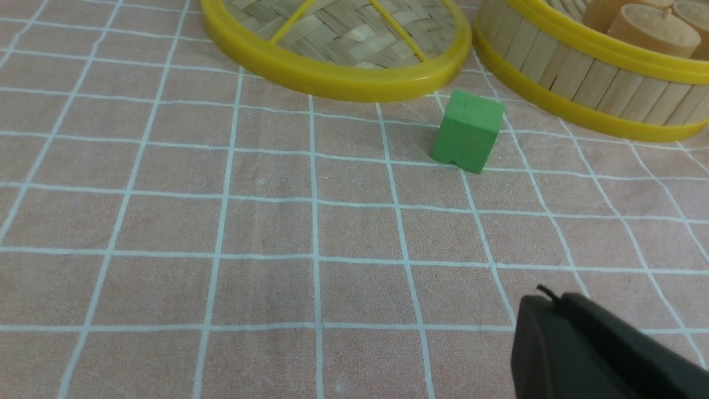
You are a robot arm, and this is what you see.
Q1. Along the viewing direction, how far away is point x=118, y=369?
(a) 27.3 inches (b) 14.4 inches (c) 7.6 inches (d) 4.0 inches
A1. c

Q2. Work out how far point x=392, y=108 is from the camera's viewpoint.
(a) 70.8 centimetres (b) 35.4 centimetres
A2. b

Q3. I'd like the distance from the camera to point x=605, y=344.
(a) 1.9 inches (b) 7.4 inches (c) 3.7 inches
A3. c

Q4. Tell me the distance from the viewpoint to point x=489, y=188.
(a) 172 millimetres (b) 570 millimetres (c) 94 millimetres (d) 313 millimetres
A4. d

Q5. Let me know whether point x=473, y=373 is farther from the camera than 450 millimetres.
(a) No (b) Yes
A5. a

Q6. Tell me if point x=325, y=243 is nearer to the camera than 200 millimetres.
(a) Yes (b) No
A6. b

